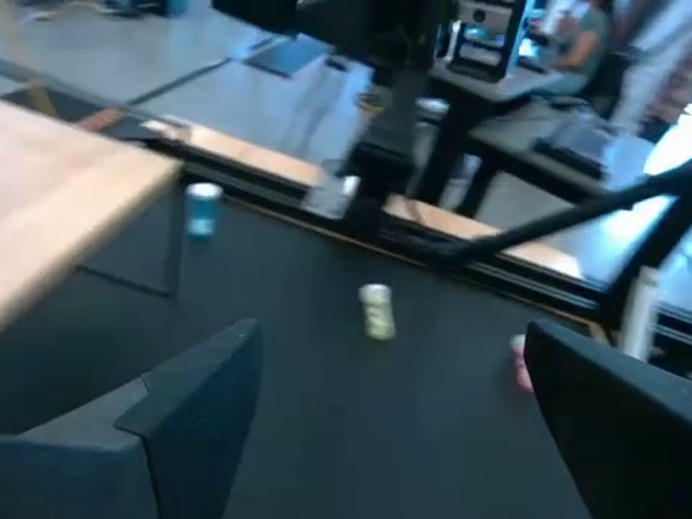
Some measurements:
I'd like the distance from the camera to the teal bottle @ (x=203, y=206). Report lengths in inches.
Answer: 21.2 inches
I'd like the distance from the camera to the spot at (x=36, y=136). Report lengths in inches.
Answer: 14.7 inches
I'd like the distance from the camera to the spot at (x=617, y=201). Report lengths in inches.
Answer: 21.7 inches
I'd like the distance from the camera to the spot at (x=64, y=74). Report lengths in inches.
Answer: 108.8 inches
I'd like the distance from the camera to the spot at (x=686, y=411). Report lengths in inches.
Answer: 2.4 inches
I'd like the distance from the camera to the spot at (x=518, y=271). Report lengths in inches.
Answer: 26.3 inches
